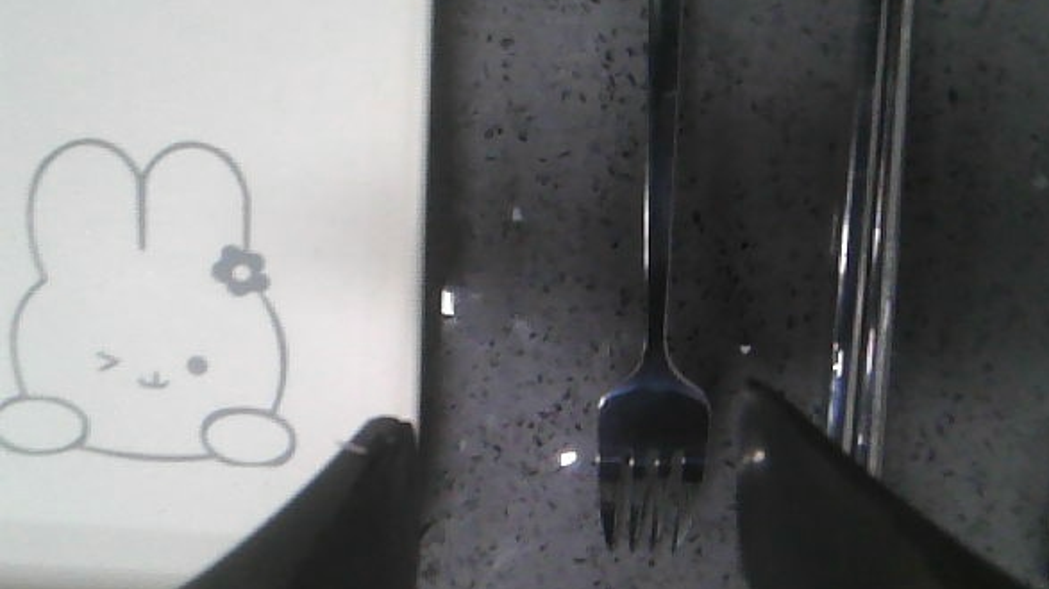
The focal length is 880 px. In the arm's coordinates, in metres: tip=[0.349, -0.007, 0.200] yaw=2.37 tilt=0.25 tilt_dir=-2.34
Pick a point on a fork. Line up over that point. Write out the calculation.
Fork: pixel (653, 416)
Spot straight below the gripper: (584, 342)
Gap right in the image ≈ 0.015 m
Gap up in the image ≈ -0.015 m
Image right, in the arm's axes = (cos(yaw), sin(yaw)) = (cos(2.37), sin(2.37)) = (-0.717, 0.697)
Image up, in the arm's axes = (-sin(yaw), cos(yaw)) = (-0.697, -0.717)
Move = gap right × image right + gap up × image up = 0.015 × (-0.717, 0.697) + (-0.015) × (-0.697, -0.717) = (0.000, 0.021) m
Goal = tip + move = (0.349, -0.007) + (0.000, 0.021) = (0.349, 0.014) m
Length of the move = √(0.000² + 0.021²) = 0.021 m
Already lined up (within 0.02 m)? 0.021 ≥ 0.02, so no
